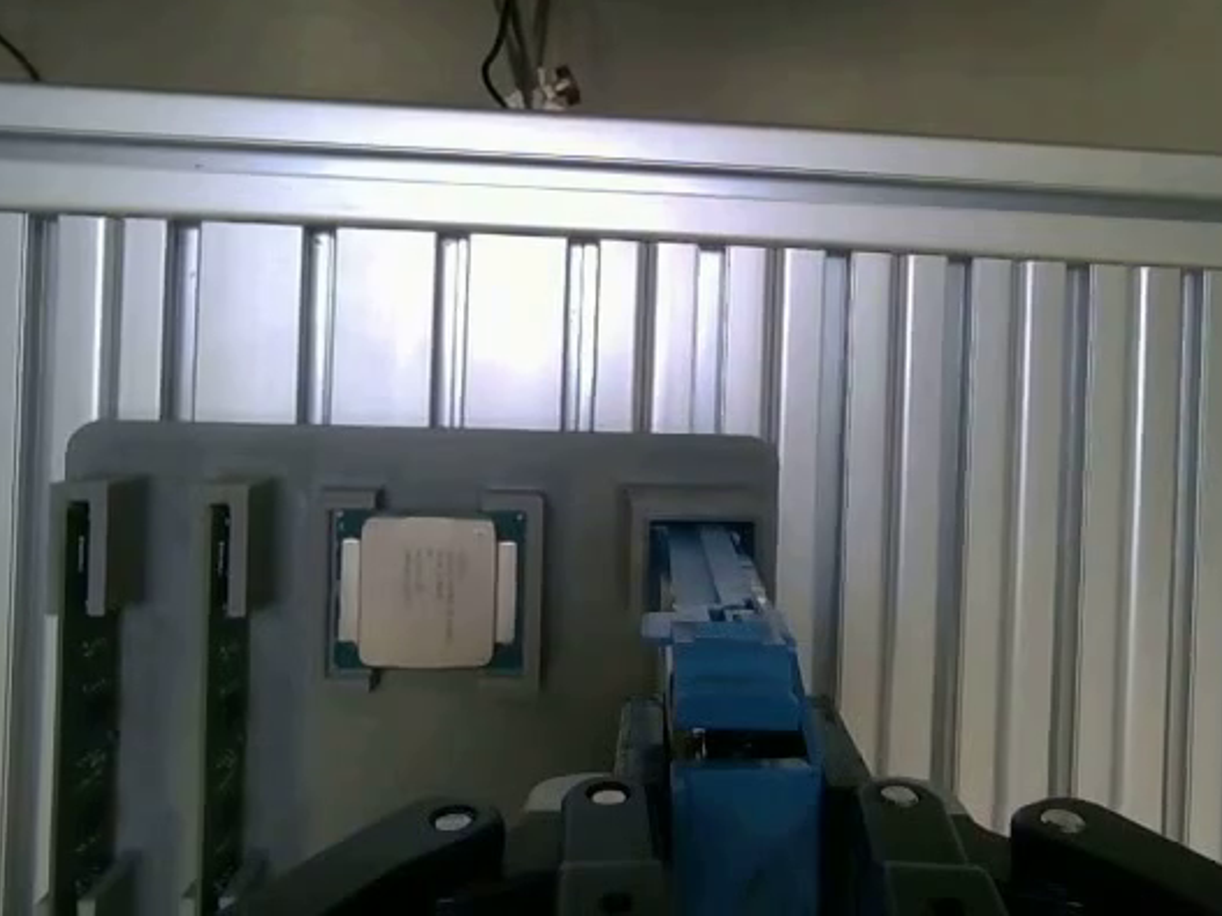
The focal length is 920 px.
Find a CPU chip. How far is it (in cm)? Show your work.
Location: (427, 592)
Edge pixels: (424, 670), (428, 519)
Size in pixels = sqrt((428 - 424)^2 + (670 - 519)^2) = 151 px
True size: about 4.2 cm
Depth = focal length * true size / size in pixels = 920 * 4.2 / 151 = 25.6 cm
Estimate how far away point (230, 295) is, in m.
0.27
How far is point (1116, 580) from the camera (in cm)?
29.3
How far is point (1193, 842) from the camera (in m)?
0.29
